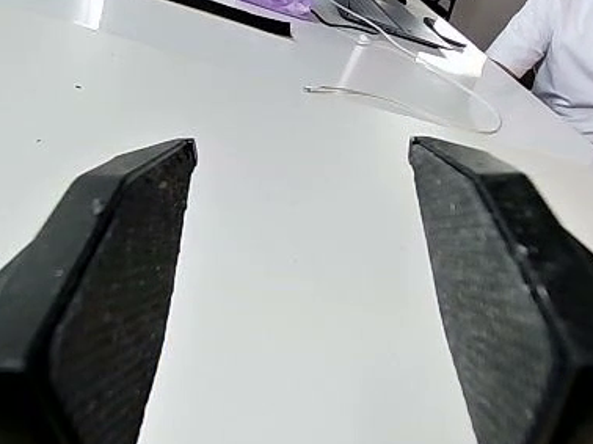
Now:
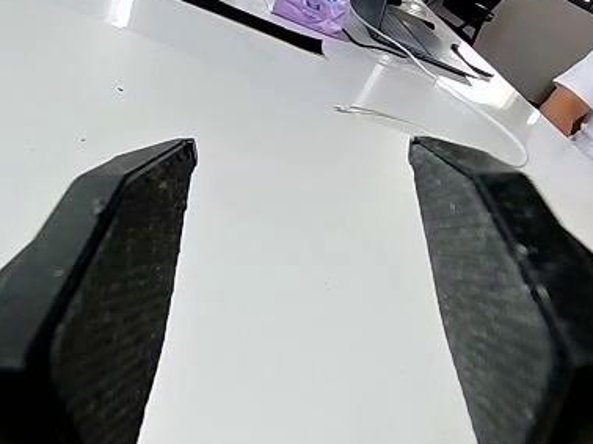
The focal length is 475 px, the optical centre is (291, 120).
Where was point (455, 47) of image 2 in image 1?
[428, 21]
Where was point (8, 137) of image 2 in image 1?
out of view
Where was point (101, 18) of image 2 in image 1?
[61, 16]
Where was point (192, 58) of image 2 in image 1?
[155, 51]
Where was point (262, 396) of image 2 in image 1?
[237, 378]
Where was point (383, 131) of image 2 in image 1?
[362, 109]
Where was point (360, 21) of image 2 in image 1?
[328, 0]
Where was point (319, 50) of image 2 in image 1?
[287, 33]
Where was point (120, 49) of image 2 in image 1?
[78, 46]
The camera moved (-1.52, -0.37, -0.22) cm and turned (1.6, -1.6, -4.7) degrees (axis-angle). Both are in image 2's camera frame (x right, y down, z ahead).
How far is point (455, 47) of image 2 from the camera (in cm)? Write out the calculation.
In image 1: (428, 21)
Lens distortion: small
Corrected for the turn = (428, 21) rotated by (-1.6, 1.6, 4.7) degrees = (449, 46)
Parallax in x = 449 - 455 = -6 px, too small to triangulate
Depth ≈ 111.2 cm
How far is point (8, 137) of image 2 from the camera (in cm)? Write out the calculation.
In image 1: out of view, so can't triangulate
Depth ≈ 27.3 cm
